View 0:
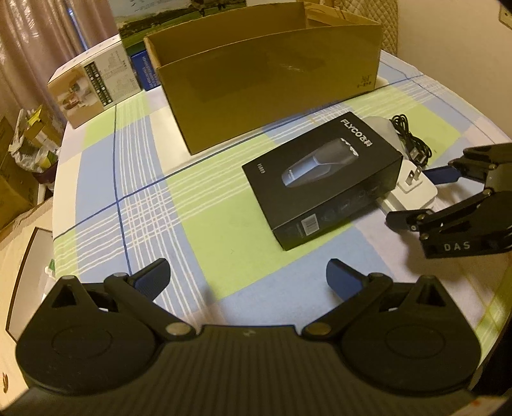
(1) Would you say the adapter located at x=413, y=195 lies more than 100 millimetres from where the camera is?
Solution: Yes
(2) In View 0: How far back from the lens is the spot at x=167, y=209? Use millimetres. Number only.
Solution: 252
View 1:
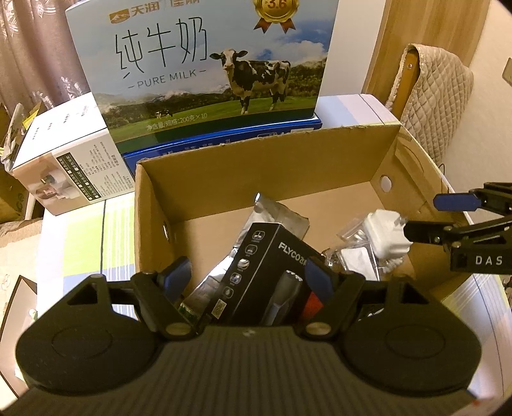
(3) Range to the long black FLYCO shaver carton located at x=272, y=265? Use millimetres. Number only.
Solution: 197
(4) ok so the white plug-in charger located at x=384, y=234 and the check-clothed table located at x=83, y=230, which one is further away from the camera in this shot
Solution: check-clothed table
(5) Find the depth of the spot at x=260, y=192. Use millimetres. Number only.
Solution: 304
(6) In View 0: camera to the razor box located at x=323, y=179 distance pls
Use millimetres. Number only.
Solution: 179
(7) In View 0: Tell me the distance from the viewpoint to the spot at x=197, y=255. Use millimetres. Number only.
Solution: 216
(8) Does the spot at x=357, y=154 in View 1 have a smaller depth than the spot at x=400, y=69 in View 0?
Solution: Yes
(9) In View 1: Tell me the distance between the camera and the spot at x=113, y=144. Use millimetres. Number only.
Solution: 256
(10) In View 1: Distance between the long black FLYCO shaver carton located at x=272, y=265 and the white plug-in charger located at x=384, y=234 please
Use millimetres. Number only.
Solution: 159
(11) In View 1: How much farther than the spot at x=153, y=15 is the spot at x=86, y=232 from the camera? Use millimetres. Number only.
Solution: 155
